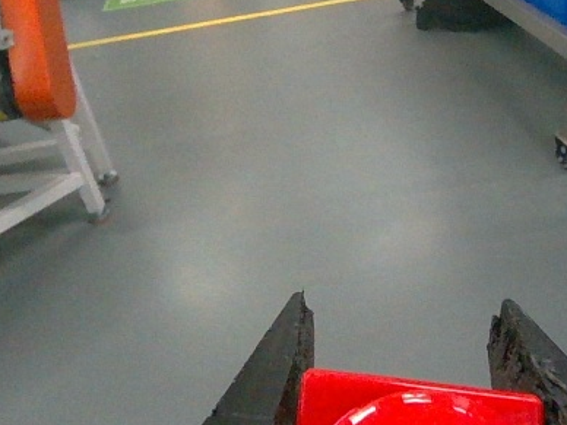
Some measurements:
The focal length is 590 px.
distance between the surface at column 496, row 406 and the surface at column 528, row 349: 0.4in
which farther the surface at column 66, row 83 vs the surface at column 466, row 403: The surface at column 66, row 83
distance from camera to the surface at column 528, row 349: 3.0in
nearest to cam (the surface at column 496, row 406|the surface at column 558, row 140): The surface at column 496, row 406
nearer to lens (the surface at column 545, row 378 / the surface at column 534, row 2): The surface at column 545, row 378
